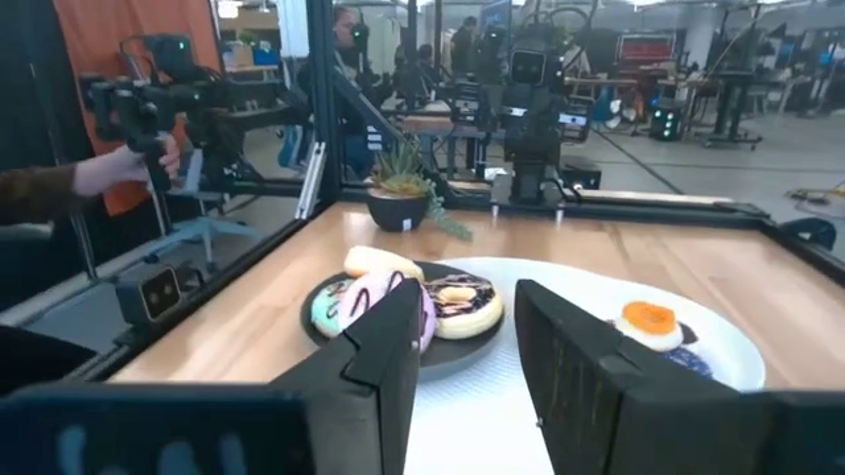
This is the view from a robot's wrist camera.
TCP approach distance the tiny orange donut @ x=647, y=316 (inches):
8
the tiny orange donut @ x=647, y=316 horizontal offset from tool tip (inches; positive means right):
7
gap fingertips the pink-iced donut @ x=376, y=283 (inches):
10
